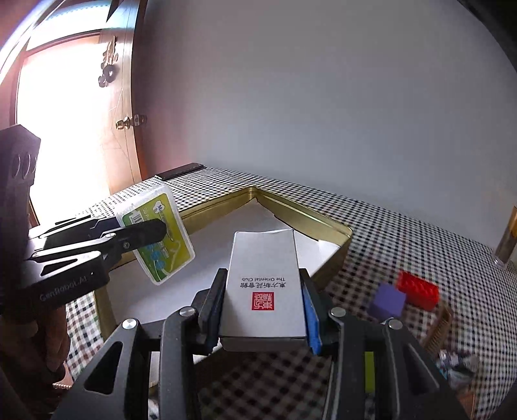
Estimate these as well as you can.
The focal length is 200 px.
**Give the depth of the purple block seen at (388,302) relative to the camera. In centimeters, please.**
Around 16.8 cm.

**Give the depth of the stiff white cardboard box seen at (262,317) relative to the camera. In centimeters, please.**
Around 8.7 cm.

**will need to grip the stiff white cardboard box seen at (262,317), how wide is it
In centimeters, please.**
I'd put it at 4.0 cm.

